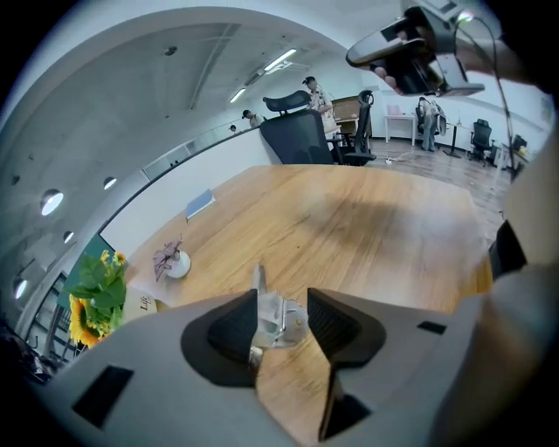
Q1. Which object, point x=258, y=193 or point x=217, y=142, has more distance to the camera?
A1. Point x=217, y=142.

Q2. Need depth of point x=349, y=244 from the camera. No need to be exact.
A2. 188 millimeters.

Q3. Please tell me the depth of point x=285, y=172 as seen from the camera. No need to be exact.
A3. 520 millimeters.

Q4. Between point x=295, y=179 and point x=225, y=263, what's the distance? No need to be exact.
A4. 340 millimeters.

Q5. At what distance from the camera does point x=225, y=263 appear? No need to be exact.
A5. 241 millimeters.

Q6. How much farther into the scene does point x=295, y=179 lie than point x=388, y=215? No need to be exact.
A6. 235 millimeters.

